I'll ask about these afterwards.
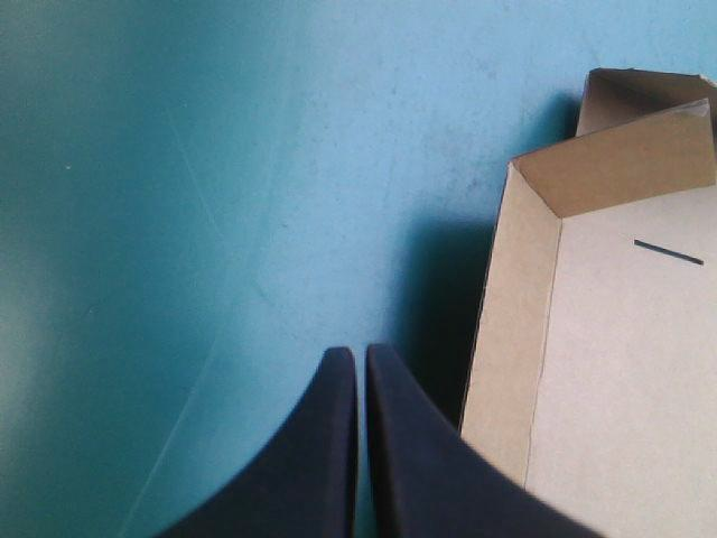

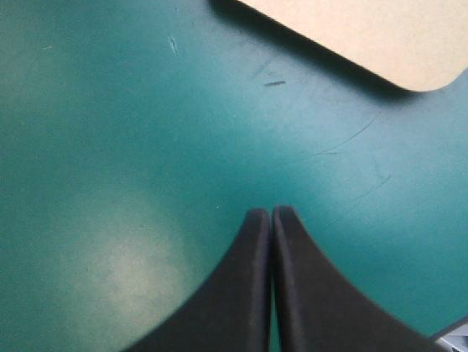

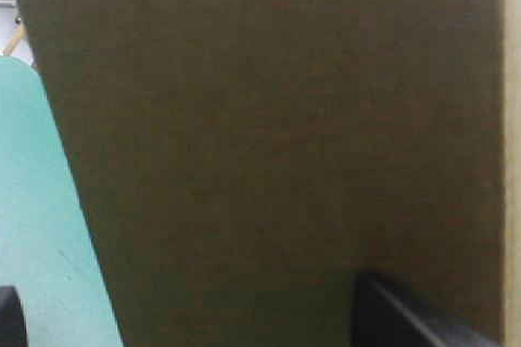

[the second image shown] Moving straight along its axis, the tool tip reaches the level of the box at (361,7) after 3.6 in.
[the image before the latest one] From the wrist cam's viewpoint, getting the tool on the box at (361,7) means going up.
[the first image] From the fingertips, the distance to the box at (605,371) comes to 11.8 in.
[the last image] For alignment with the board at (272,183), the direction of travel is right.
